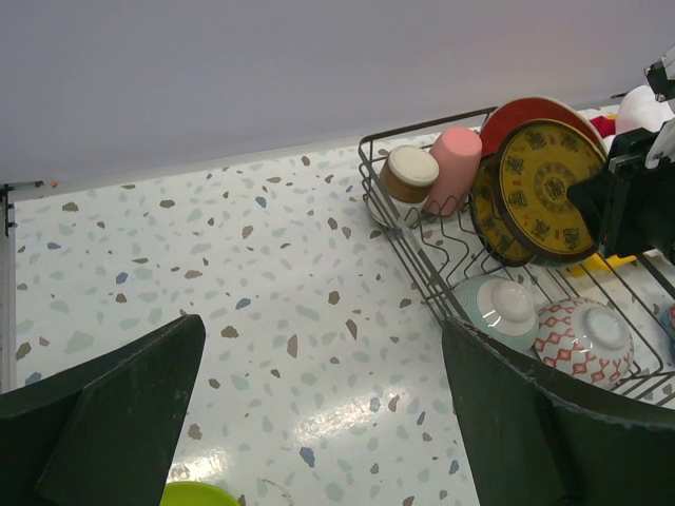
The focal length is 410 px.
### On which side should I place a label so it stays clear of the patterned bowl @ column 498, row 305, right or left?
Left.

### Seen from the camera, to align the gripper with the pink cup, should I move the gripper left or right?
Right.

